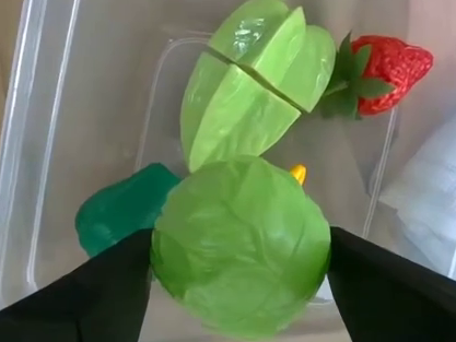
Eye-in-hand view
How much is the width of the green ball at 242,240?
Answer: 4.5 cm.
Report the depth value at the green ball at 242,240.
Answer: 8.3 cm.
